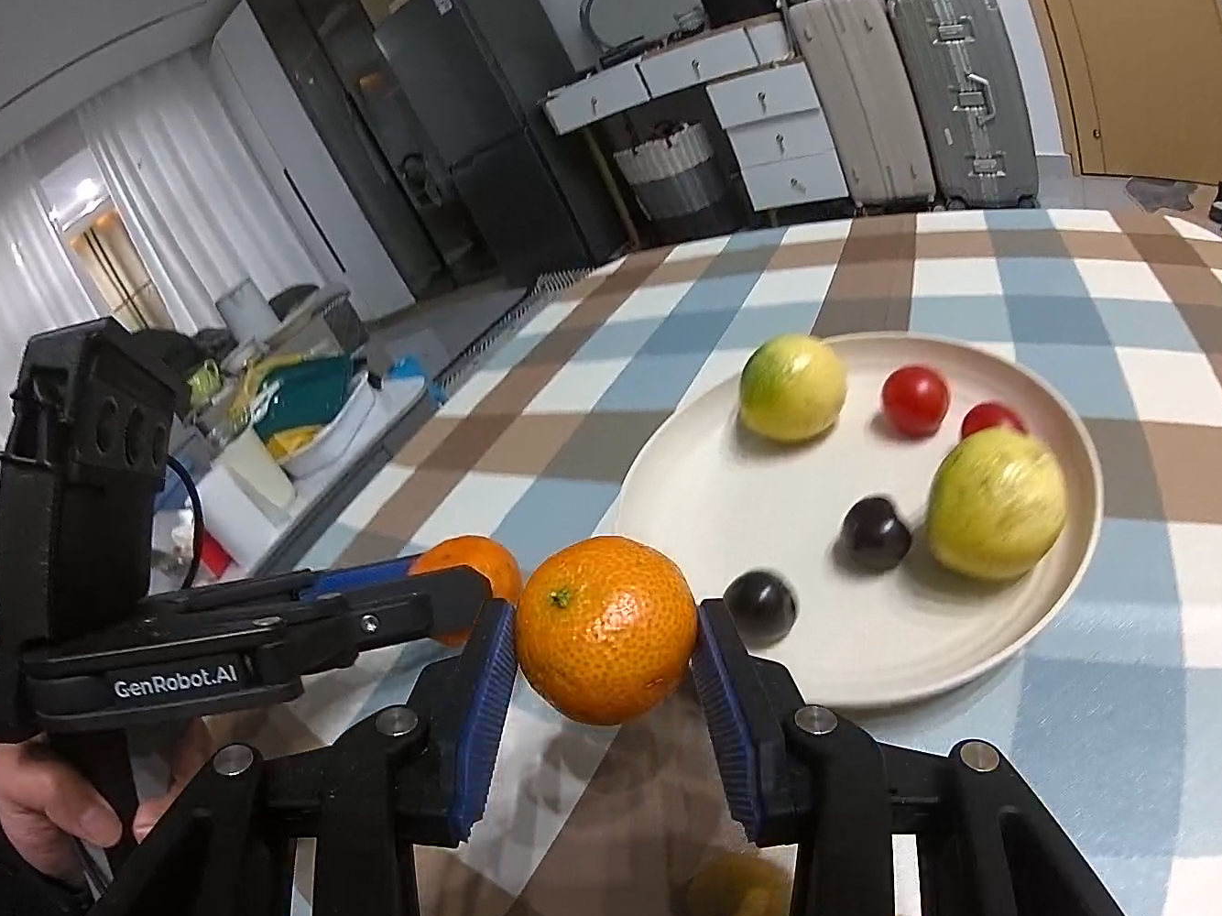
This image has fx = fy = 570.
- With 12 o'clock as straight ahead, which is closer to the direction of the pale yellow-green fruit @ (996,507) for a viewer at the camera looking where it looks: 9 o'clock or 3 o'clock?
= 3 o'clock
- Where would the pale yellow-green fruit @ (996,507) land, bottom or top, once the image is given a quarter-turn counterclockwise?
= top
